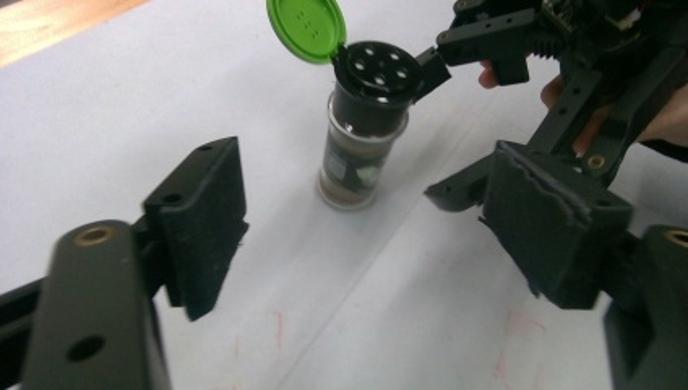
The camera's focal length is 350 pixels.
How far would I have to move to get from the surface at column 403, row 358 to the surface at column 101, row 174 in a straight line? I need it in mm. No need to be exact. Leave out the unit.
217

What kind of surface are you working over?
It is a flat white surface with a few faint reddish marks on it.

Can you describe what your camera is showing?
Between my two dark gripper fingers is a clear shaker jar with a black top and an open green lid, standing on a white surface, with another black gripper mechanism and part of a person's hand at the right.

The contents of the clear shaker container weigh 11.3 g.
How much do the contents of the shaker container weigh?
11.3 g

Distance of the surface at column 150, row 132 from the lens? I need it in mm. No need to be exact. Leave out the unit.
246

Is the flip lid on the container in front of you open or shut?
The lid is flipped open.

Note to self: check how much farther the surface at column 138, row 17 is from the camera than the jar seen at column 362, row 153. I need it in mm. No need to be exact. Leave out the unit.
119

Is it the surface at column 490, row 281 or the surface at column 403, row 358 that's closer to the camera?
surface at column 403, row 358

